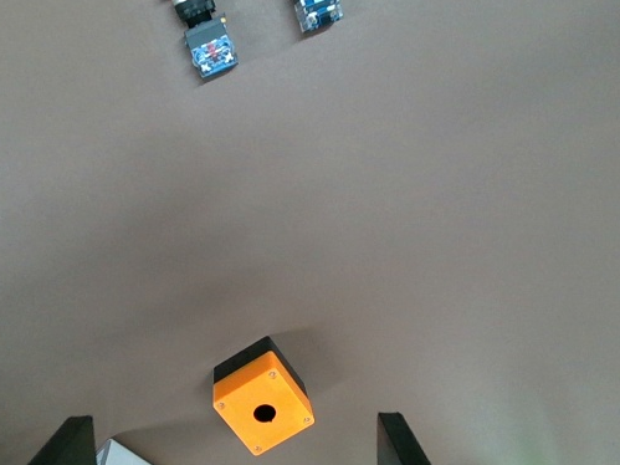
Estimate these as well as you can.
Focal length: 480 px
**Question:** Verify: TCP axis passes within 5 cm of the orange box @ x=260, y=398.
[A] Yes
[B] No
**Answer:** [B] No

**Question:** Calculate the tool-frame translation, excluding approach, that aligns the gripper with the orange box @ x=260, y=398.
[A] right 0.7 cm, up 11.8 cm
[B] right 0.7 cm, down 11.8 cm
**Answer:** [B] right 0.7 cm, down 11.8 cm

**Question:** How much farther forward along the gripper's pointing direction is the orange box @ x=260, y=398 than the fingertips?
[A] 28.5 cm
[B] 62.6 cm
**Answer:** [A] 28.5 cm

